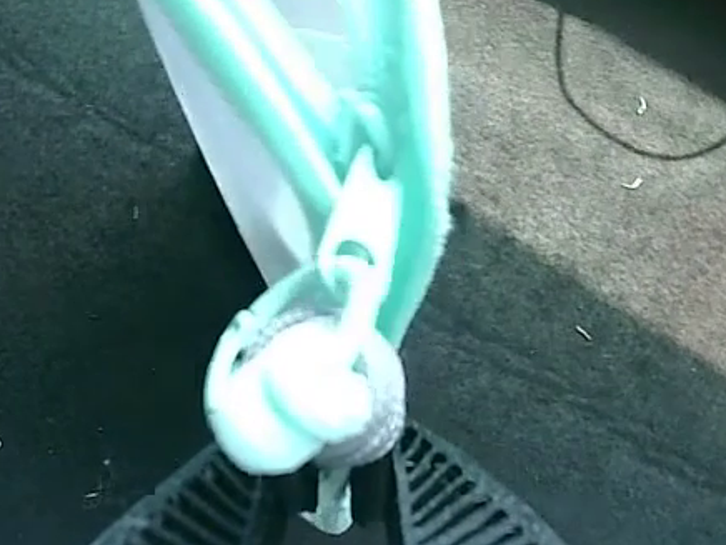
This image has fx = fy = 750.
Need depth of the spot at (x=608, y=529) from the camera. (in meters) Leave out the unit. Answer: 0.280
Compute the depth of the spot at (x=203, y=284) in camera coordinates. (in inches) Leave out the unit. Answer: 11.2
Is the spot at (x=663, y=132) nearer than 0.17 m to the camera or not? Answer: no
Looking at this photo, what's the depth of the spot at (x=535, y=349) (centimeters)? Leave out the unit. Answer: 29.8
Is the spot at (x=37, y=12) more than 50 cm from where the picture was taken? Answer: no
